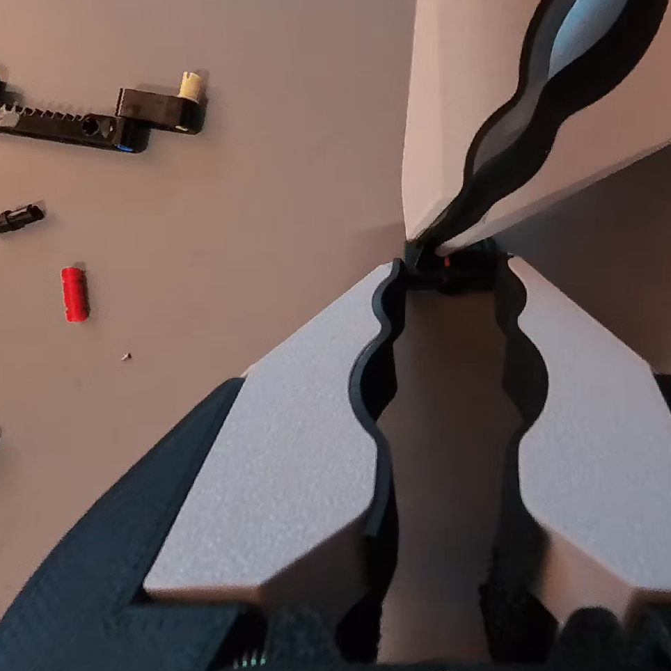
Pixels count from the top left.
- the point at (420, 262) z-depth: 14.7 cm
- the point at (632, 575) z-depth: 5.9 cm
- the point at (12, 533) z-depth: 18.7 cm
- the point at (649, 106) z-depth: 9.7 cm
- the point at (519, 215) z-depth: 12.4 cm
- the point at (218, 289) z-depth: 17.1 cm
